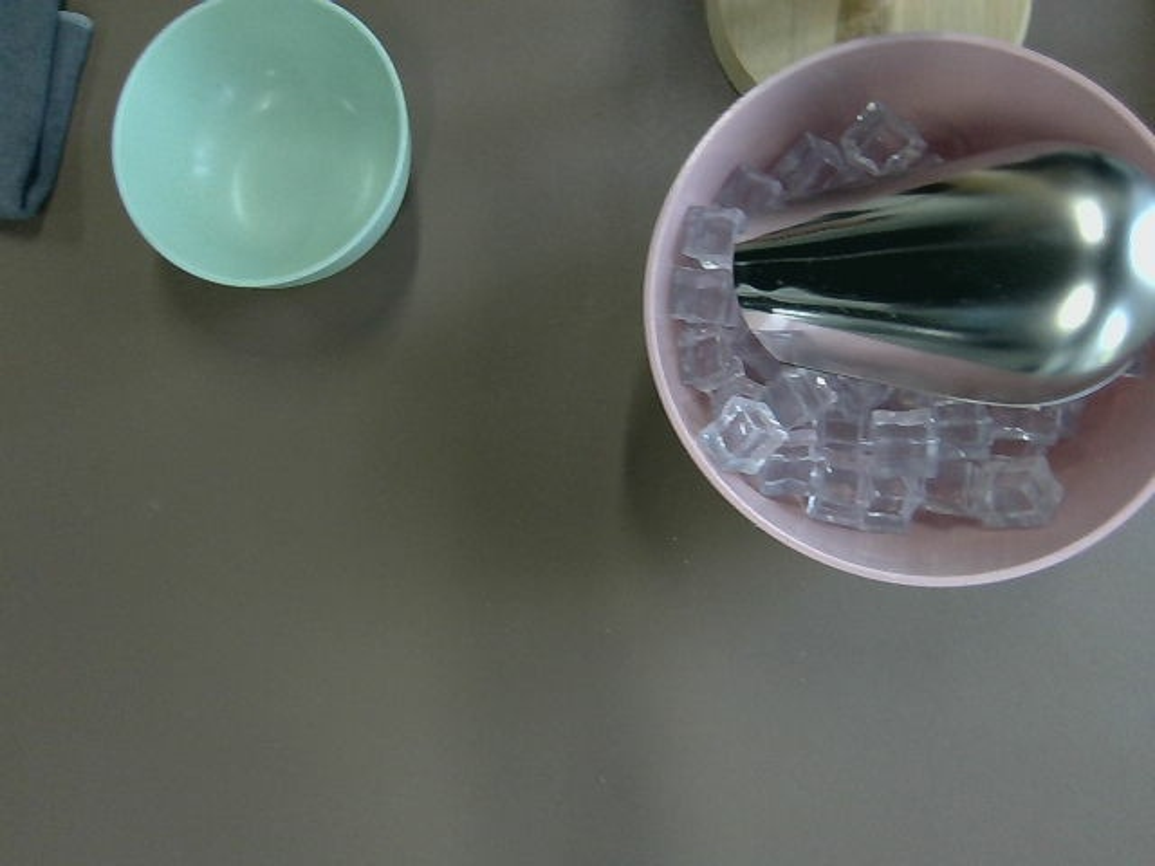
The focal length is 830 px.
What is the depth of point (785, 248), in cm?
31.1
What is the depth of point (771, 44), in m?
0.384
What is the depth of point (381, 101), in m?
0.389
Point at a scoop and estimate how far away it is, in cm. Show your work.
Pixel: (988, 278)
Edges: (944, 166), (944, 394)
Apparent size = 394 − 166 = 228 px
Actual size ≈ 8.3 cm
Depth = focal length × actual size / apparent size = 830 × 8.3 / 228 = 30.2 cm
